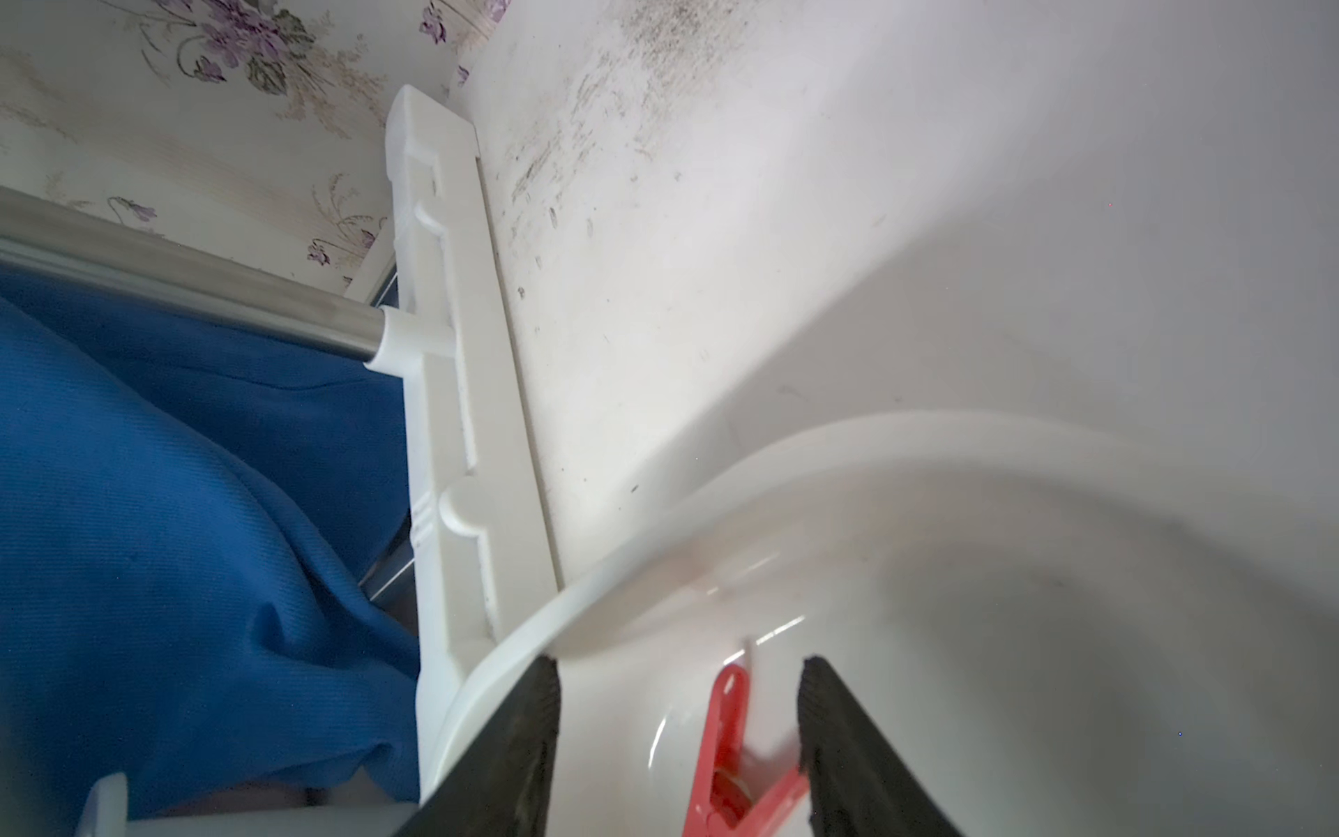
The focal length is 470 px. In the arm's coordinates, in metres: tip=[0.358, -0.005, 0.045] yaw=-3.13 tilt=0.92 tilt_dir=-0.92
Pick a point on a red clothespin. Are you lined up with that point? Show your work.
Red clothespin: at (728, 755)
Spot straight below the gripper: (767, 648)
Offset right in the image ≈ -0.011 m
Offset up in the image ≈ -0.025 m
Image right, in the arm's axes = (cos(yaw), sin(yaw)) = (cos(-3.13), sin(-3.13)) = (-1.000, -0.012)
Image up, in the arm's axes = (-sin(yaw), cos(yaw)) = (0.012, -1.000)
Move = offset right * image right + offset up * image up = -0.011 * (-1.000, -0.012) + (-0.025) * (0.012, -1.000) = (0.011, 0.025) m
New position = tip + move = (0.358, -0.005) + (0.011, 0.025) = (0.369, 0.020) m
Distance to move = sqrt(0.011^2 + 0.025^2) = 0.027 m
Lined up (within 0.02 m)? 0.027 >= 0.02, so no
